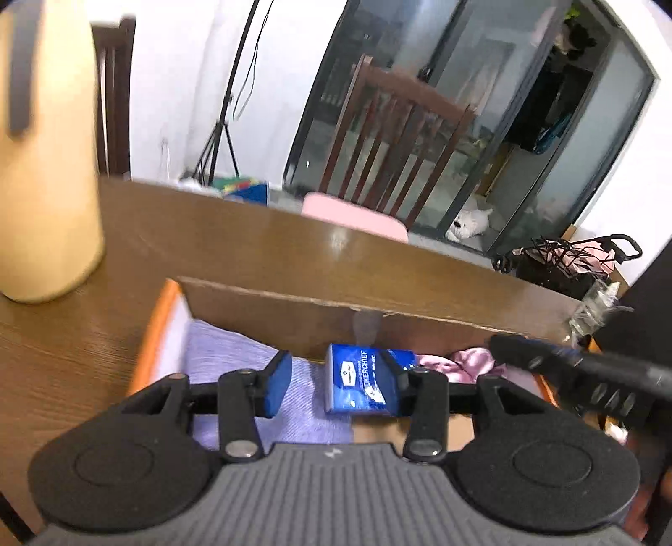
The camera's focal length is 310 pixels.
Which of the spot at (281, 109) and the pink satin cloth at (462, 361) is at the front, depth-wise?
pink satin cloth at (462, 361)
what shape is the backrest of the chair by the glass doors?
roughly rectangular with vertical slats
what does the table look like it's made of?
dark brown wood
Distance of the lilac cloth at (235, 353) from the lens, in mm? No need to be exact. Leave out the unit.
193
Tell me the distance from the viewpoint to the blue handkerchief tissue pack at (357, 378). Measure in mm. No need to be exact. Leave out the unit.
220
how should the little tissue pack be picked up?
grip it lightly by its sides so the soft pack doesn't get crushed.
Given the open cardboard box at (294, 311) and the spot at (505, 252), return the one closer to the camera.
open cardboard box at (294, 311)
